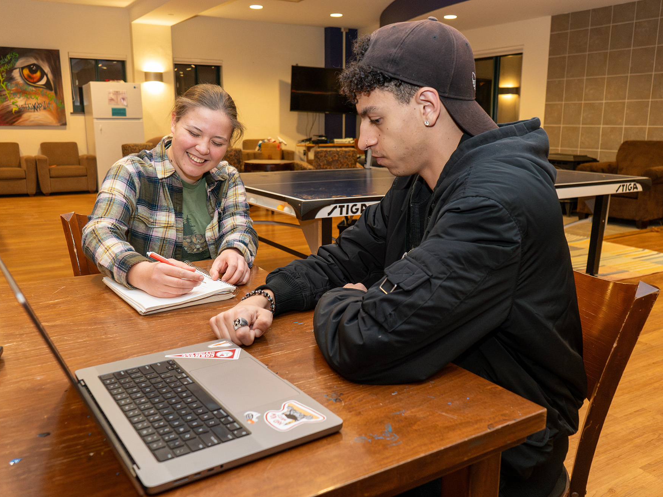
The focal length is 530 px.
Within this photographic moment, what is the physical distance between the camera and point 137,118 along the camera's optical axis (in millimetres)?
8815

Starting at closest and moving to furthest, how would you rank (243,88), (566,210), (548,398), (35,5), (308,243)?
(548,398)
(308,243)
(566,210)
(35,5)
(243,88)

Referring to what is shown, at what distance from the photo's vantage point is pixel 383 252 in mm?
1304

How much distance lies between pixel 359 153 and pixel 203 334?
606 centimetres

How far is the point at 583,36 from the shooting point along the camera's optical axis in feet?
23.8

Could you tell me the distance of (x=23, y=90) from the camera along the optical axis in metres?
8.71

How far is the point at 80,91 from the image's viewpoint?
9.12m

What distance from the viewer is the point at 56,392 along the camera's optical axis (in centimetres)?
76

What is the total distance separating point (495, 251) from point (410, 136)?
34 centimetres

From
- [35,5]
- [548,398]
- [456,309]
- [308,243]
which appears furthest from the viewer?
[35,5]

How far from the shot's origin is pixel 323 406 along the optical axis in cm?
71

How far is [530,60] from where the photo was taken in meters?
8.02

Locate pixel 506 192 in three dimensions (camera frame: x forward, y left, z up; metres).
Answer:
(0.80, -0.26, 0.08)

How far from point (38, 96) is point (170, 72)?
2164 mm

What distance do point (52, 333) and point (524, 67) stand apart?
333 inches

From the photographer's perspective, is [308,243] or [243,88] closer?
[308,243]

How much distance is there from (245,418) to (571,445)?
155 cm

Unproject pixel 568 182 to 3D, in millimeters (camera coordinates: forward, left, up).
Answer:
(3354, -1491, 416)

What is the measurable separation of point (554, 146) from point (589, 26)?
65.3 inches

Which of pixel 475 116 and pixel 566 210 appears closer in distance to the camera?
pixel 475 116

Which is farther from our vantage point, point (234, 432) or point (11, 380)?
point (11, 380)

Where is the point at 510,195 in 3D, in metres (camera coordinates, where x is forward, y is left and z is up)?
(0.80, -0.27, 0.08)

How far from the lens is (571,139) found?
7.66m
